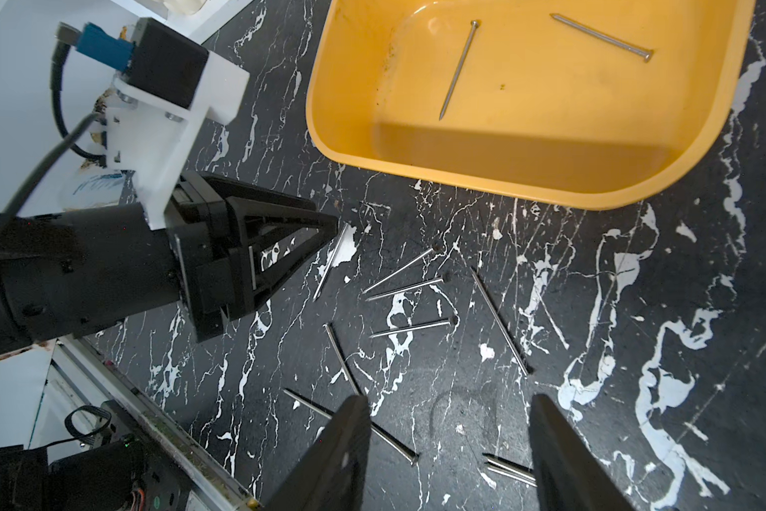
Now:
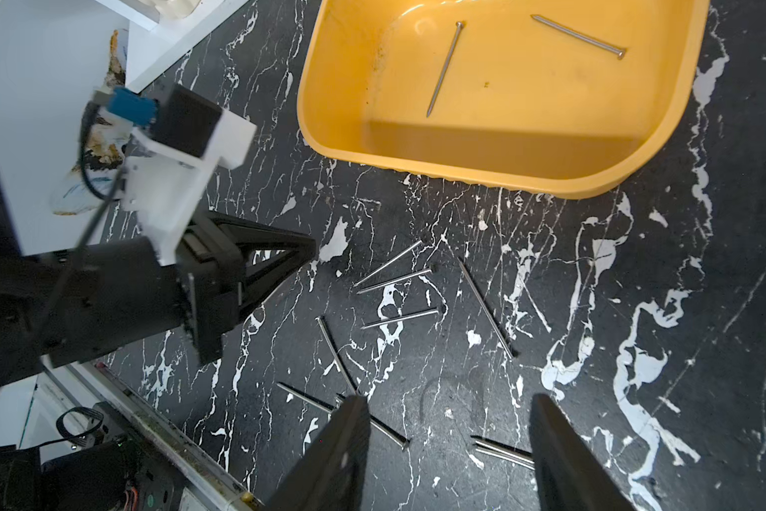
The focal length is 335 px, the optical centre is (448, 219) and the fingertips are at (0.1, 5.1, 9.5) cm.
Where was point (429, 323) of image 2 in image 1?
[440, 334]
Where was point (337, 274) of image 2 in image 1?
[345, 280]
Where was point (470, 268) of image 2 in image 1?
[483, 278]
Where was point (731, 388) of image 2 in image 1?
[764, 417]
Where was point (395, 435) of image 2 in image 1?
[403, 449]
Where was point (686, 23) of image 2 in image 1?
[728, 24]
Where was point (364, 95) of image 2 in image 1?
[374, 96]
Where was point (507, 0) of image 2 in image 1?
out of view
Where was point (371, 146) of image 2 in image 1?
[380, 150]
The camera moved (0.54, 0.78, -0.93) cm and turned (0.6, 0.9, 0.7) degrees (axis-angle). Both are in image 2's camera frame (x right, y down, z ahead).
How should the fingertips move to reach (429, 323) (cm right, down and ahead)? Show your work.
Same point in image 1: (440, 334)
Lens distortion: small
With the camera's turn undone = (440, 334) rotated by (-0.6, -0.9, -0.7) degrees = (436, 338)
Parallax in y = 338 - 323 = 15 px
Pixels from centre = 338 - 219 = 119 px
Depth = (focal length * move down - pixels from centre * move ahead) / parallax = (335 * 0.78 - 119 * (-0.93)) / 15 = (261.3 - (-110.67)) / 15 = 371.97 / 15 = 24.8 cm
Right of the camera ≈ -1.4 cm
Down from the camera ≈ 7.1 cm
Offset = (right, down, depth) - fingertips = (-1.4, 7.1, 24.8) - (0.1, 5.1, 9.5) = (-1.5, 2.0, 15.3) cm
Is that point where the fingertips would close? no
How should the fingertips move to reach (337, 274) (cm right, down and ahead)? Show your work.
Same point in image 1: (345, 280)
Lens distortion: small
With the camera's turn undone = (345, 280) rotated by (-0.6, -0.9, -0.7) degrees = (340, 285)
Parallax in y = 285 - 274 = 11 px
Pixels from centre = 285 - 219 = 66 px
Depth = (focal length * move down - pixels from centre * move ahead) / parallax = (335 * 0.78 - 66 * (-0.93)) / 11 = (261.3 - (-61.38)) / 11 = 322.68 / 11 = 29.3 cm
Right of the camera ≈ -9.7 cm
Down from the camera ≈ 4.4 cm
Offset = (right, down, depth) - fingertips = (-9.7, 4.4, 29.3) - (0.1, 5.1, 9.5) = (-9.8, -0.7, 19.8) cm
Is that point where the fingertips would close? no
